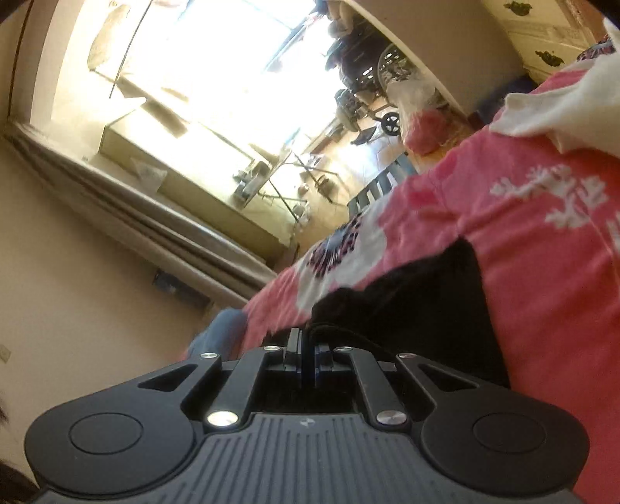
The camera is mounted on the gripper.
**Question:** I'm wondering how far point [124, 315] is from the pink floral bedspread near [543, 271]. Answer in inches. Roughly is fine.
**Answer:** 68 in

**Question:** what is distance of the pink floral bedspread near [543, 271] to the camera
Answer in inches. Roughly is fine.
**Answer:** 7 in

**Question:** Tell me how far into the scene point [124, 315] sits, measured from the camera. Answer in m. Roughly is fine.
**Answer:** 1.35 m

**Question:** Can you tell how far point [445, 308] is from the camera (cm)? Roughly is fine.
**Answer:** 23 cm

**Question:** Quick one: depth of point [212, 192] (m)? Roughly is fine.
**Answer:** 1.77 m

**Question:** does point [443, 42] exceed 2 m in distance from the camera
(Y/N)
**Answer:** N

